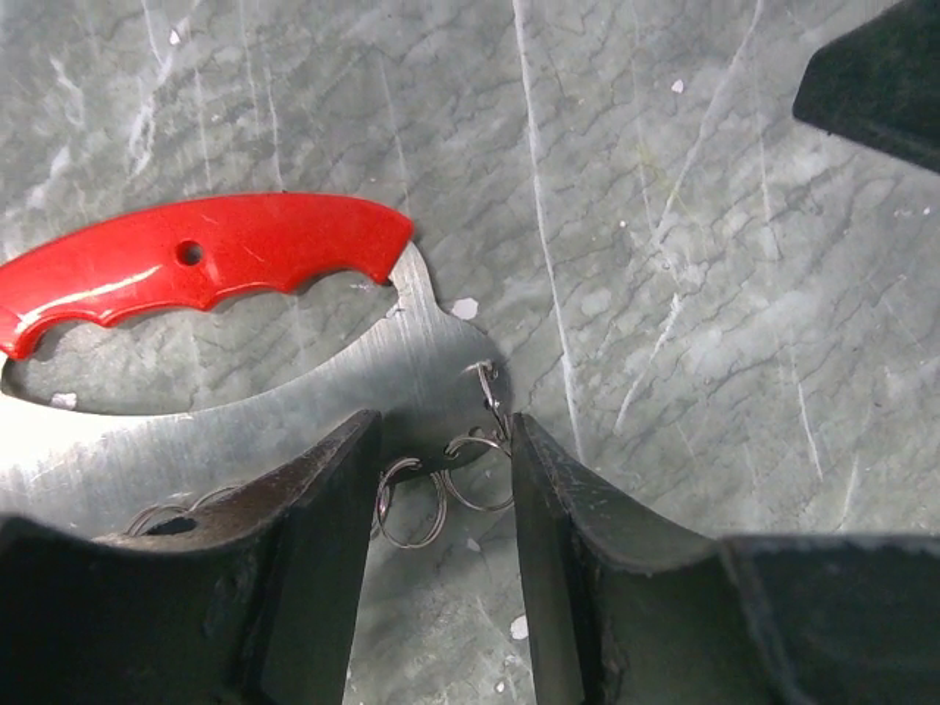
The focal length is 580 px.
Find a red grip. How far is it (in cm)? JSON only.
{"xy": [194, 253], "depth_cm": 15.4}
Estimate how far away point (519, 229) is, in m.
0.170
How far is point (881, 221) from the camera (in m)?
0.188
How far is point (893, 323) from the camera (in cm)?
18.8
